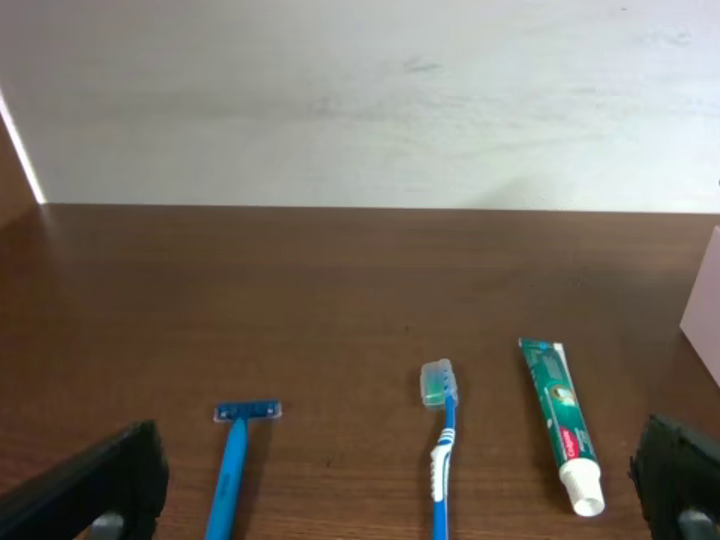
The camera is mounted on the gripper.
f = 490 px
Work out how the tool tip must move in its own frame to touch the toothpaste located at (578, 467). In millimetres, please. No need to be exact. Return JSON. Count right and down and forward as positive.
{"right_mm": 95, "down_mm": 142, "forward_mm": 121}
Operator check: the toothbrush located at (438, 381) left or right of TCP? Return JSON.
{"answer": "right"}
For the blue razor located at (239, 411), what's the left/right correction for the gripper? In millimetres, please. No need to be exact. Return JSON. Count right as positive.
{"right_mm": -111}
